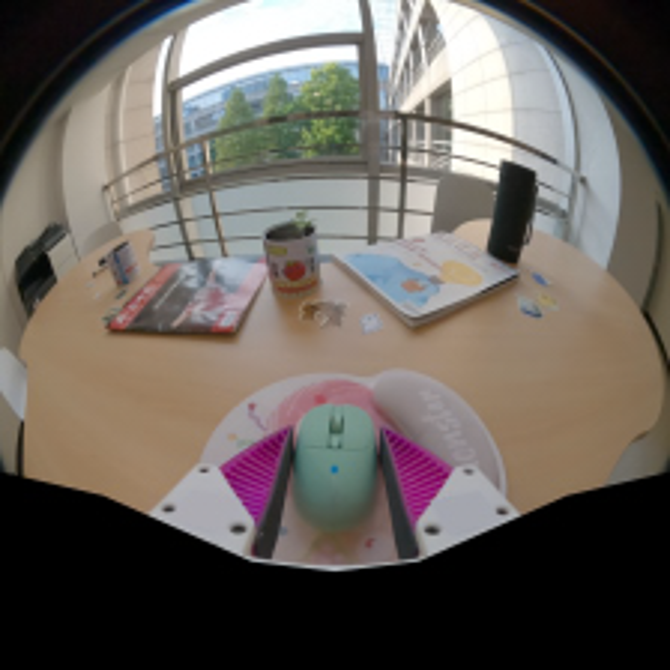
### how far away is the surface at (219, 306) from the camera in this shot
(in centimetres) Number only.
33.7

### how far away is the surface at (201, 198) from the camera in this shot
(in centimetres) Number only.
165.1

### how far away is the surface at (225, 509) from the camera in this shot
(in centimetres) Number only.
6.9

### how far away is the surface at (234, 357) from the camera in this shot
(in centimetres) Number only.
27.6

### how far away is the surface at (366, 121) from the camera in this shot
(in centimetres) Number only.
112.3

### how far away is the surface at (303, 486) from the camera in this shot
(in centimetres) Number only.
14.1

